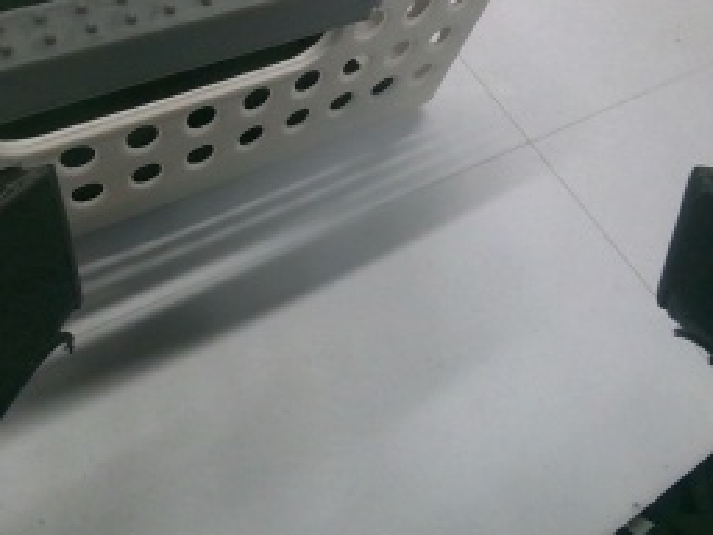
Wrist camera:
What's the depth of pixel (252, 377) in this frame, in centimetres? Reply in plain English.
Pixel (252, 377) lies at roughly 15.7 centimetres from the camera.
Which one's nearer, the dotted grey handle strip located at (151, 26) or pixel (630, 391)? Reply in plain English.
Of the dotted grey handle strip located at (151, 26) and pixel (630, 391), the one in front from the camera's view is the dotted grey handle strip located at (151, 26).
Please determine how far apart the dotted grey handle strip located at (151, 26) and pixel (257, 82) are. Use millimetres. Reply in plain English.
The direct distance between the dotted grey handle strip located at (151, 26) and pixel (257, 82) works out to 48 millimetres.
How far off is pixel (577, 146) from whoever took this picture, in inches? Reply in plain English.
The range from the camera to pixel (577, 146) is 8.6 inches.
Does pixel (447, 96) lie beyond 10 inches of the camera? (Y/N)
N
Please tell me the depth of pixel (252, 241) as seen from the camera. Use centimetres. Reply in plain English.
Pixel (252, 241) appears at a camera distance of 17.3 centimetres.
